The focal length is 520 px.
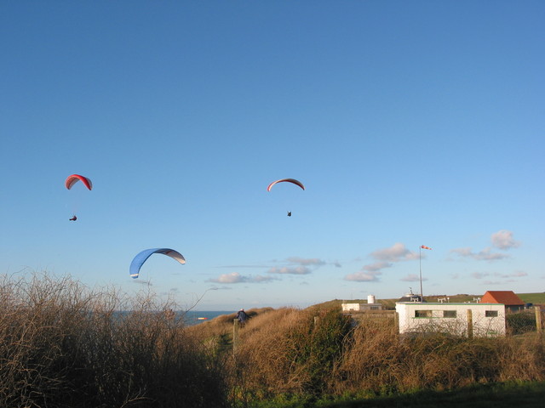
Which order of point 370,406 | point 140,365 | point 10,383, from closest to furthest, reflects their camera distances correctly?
point 10,383
point 140,365
point 370,406

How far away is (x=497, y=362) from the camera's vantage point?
12.7 meters

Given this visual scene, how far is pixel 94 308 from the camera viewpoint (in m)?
6.71

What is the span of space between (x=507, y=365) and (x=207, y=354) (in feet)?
28.3

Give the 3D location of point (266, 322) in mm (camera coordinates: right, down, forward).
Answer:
(-218, 4686, 20469)

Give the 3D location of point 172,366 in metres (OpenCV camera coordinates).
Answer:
(-1.30, 2.12, 6.75)

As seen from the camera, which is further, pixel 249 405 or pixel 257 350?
pixel 257 350

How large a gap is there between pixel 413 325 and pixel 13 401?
10.4m

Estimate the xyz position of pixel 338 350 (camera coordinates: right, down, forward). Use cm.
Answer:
(152, 339, 1198)

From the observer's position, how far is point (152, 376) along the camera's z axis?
6.52 m

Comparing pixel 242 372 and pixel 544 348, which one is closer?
pixel 242 372

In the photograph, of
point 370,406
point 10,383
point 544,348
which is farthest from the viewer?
point 544,348

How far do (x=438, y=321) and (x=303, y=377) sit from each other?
401 cm

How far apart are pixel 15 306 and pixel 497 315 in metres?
15.0

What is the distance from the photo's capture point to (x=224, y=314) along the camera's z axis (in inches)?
1209

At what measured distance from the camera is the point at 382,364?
1196 centimetres

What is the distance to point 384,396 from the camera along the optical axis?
11.4m

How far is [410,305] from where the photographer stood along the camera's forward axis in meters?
17.5

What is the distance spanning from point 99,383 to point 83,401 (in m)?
0.29

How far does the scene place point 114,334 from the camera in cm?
657

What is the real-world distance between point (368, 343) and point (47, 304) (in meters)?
7.91

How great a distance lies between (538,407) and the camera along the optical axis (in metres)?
9.95

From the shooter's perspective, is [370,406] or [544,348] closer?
[370,406]
